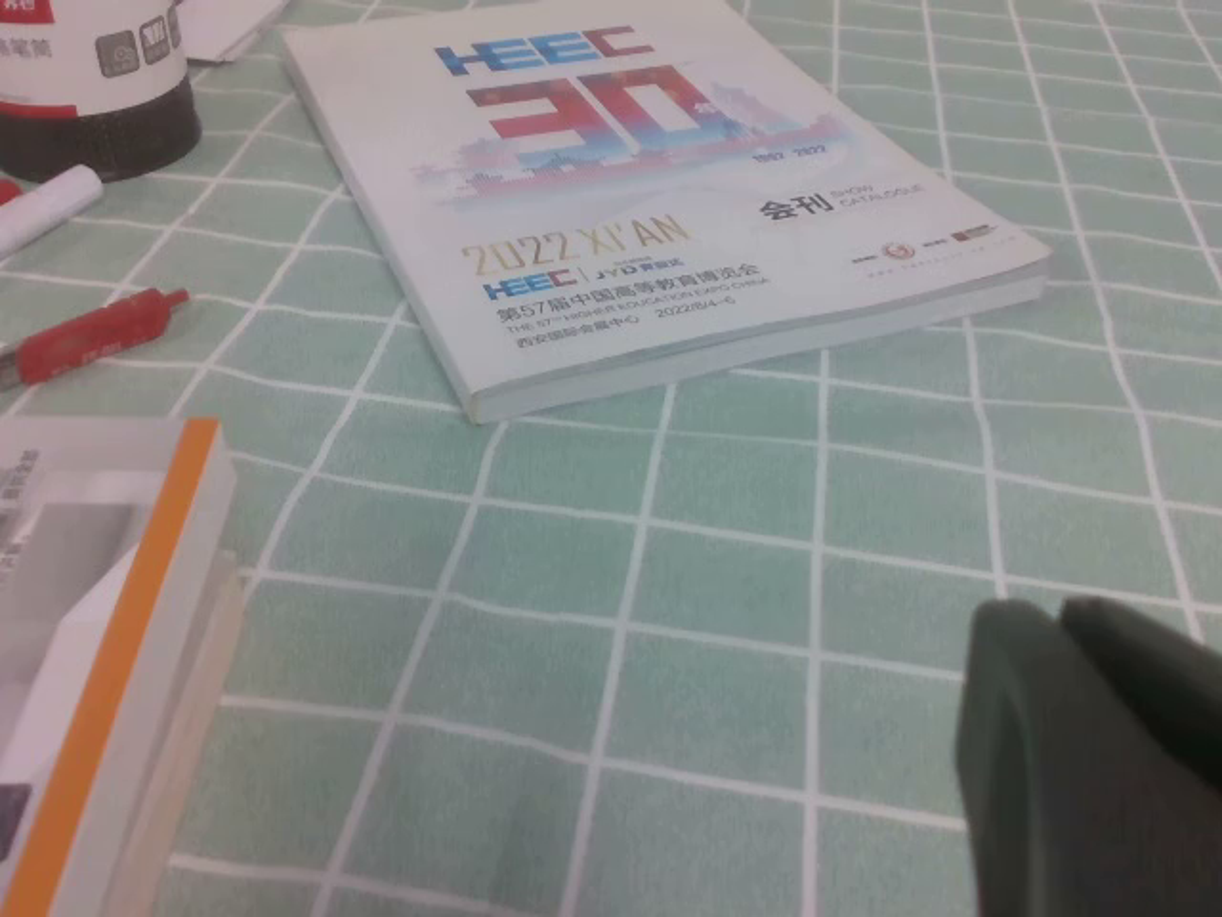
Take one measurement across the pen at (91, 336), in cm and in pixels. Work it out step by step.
True span ≈ 1.4 cm
Edge pixels: (84, 316), (100, 358)
Apparent span = √((100 − 84)² + (358 − 316)²) = 45 px
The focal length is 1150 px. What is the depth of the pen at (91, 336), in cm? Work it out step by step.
Depth = focal length × true span / apparent span = 1150 × 1.4 / 45 = 35.8 cm
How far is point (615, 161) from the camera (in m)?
0.463
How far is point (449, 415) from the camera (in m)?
0.354
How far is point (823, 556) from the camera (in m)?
0.310
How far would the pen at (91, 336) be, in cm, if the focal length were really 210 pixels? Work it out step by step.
Depth = focal length × true span / apparent span = 210 × 1.4 / 45 = 6.5 cm
